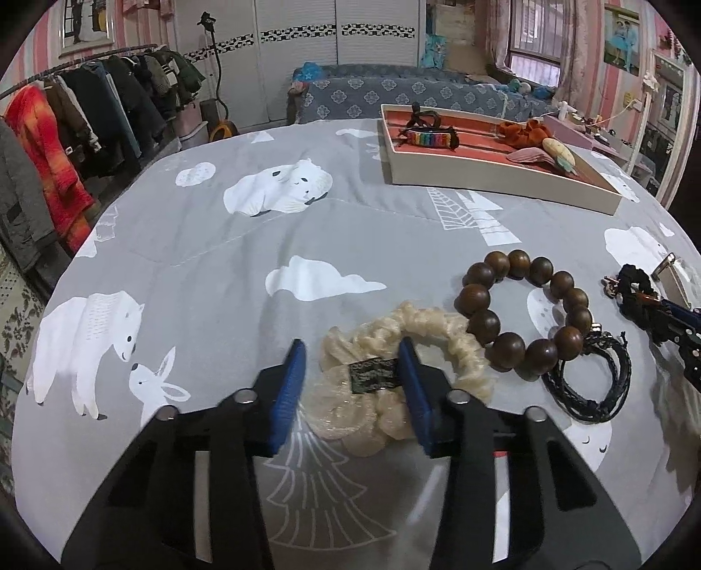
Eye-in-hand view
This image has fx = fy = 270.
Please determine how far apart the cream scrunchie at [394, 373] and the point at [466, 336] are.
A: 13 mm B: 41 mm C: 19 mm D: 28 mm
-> B
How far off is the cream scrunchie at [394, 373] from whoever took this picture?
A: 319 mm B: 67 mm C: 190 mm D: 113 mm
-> D
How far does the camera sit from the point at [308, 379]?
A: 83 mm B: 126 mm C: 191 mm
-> B
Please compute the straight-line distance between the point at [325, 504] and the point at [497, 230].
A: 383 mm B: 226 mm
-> B
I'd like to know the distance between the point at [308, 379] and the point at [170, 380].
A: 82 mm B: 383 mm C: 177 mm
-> A
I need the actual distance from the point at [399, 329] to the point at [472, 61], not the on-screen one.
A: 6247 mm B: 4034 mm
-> B
